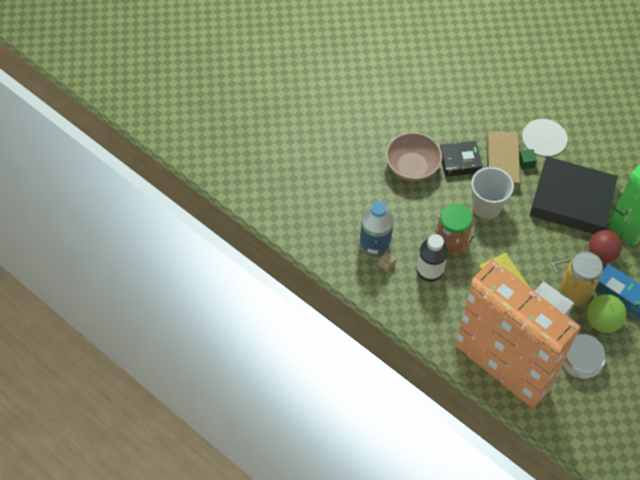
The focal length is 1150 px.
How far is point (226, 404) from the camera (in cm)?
264.8
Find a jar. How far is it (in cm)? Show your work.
Location: (581, 278)
Edges: (566, 271), (596, 285)
Apparent size = √((596 - 566)² + (285 - 271)²) = 33 px
Real size ≈ 6.3 cm
Depth = focal length · real size / apparent size = 1150 · 6.3 / 33 = 219.5 cm
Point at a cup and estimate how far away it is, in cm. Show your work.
Location: (490, 191)
Edges: (492, 167), (492, 217)
Apparent size = 217 - 167 = 50 px
Real size ≈ 10.4 cm
Depth = focal length · real size / apparent size = 1150 · 10.4 / 50 = 239.2 cm
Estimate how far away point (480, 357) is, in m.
2.220
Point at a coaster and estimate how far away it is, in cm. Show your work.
Location: (544, 137)
Edges: (522, 138), (566, 138)
Apparent size = 566 - 522 = 44 px
Real size ≈ 9.7 cm
Depth = focal length · real size / apparent size = 1150 · 9.7 / 44 = 253.5 cm
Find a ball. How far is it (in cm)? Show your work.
Location: (605, 246)
Edges: (593, 235), (618, 256)
Apparent size = √((618 - 593)² + (256 - 235)²) = 33 px
Real size ≈ 6.6 cm
Depth = focal length · real size / apparent size = 1150 · 6.6 / 33 = 230.0 cm
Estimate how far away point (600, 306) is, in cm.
224.4
